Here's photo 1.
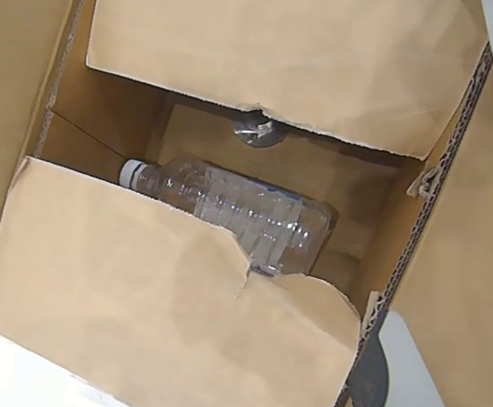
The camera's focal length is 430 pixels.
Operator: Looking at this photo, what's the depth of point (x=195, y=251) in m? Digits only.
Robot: 0.261
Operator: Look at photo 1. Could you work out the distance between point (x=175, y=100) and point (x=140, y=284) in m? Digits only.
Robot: 0.224
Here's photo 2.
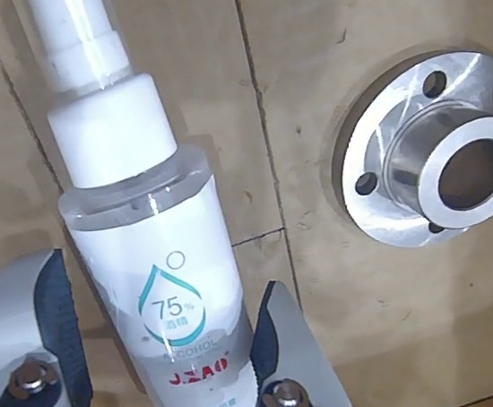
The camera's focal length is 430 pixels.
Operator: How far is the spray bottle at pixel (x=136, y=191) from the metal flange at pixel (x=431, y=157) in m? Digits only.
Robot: 0.088
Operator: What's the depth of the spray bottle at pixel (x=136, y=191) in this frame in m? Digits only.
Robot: 0.103
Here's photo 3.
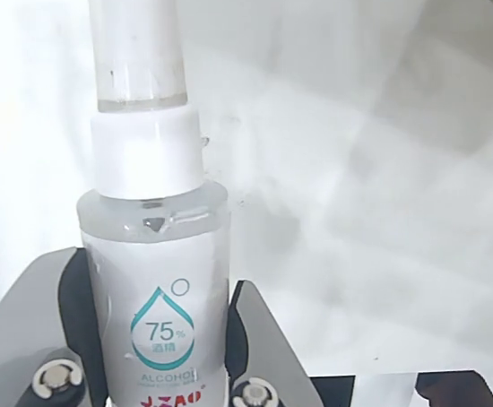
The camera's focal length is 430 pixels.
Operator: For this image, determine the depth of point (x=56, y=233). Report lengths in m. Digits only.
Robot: 0.198
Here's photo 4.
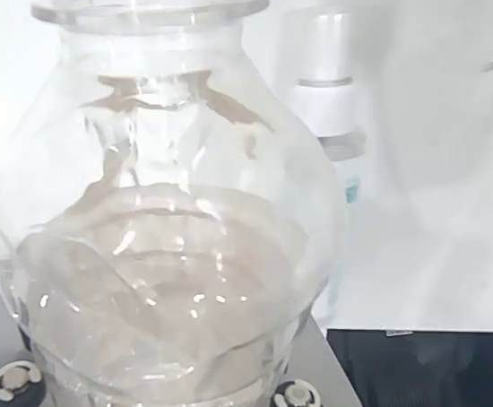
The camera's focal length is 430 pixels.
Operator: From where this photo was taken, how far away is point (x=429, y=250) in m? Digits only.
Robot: 0.253
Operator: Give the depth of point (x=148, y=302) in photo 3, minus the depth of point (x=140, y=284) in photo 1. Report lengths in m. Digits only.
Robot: -0.163
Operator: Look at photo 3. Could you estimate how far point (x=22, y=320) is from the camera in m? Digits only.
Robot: 0.091
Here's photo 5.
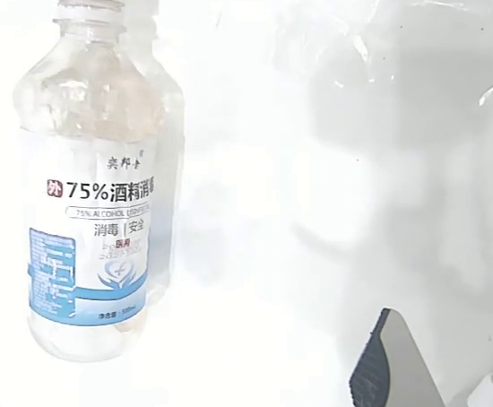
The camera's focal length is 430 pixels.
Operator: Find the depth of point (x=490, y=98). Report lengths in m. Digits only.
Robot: 0.214
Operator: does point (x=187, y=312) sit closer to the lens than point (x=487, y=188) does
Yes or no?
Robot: no
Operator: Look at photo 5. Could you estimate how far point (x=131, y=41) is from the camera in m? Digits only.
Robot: 0.224
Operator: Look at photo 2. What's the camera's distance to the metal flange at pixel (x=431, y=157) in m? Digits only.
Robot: 0.140
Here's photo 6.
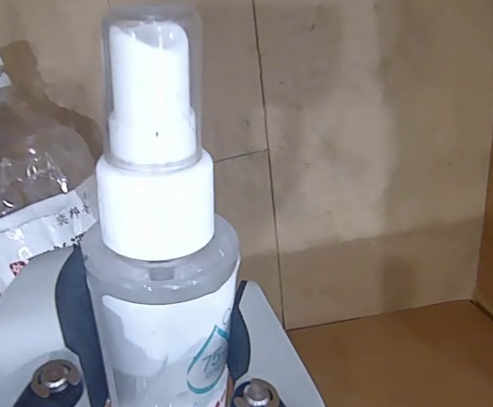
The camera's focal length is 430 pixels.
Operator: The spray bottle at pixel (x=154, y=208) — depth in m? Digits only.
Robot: 0.092
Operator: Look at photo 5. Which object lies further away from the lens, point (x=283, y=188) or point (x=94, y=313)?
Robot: point (x=283, y=188)
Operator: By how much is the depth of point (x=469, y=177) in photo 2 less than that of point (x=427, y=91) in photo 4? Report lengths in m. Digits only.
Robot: 0.068
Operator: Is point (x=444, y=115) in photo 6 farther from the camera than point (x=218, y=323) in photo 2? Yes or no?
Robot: yes
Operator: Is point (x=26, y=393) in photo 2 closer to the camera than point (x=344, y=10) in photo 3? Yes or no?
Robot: yes
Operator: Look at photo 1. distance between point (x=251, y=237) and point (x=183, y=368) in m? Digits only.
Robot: 0.149
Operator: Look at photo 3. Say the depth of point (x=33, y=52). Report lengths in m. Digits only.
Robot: 0.168
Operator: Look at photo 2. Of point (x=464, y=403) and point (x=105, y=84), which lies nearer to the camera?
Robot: point (x=105, y=84)
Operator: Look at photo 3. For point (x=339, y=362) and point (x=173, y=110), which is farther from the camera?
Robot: point (x=339, y=362)
